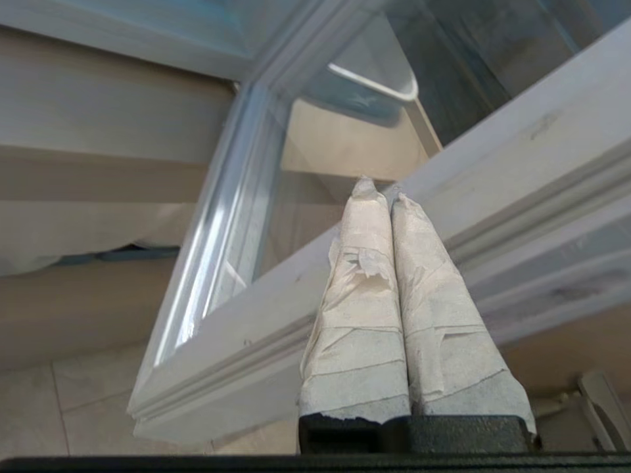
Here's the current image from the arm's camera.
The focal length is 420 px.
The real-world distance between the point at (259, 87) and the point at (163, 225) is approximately 15.6 inches.
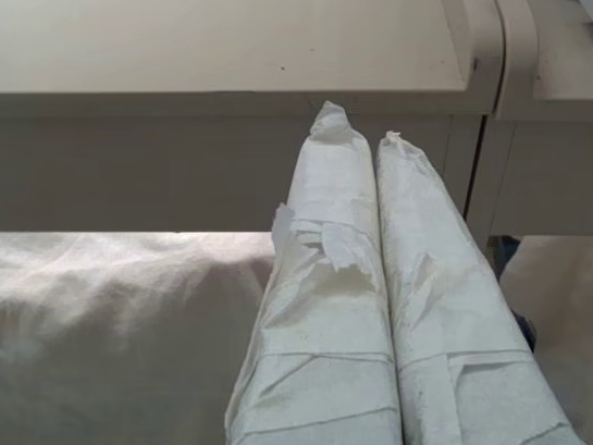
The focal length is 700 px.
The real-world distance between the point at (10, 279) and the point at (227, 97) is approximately 16.5 inches.
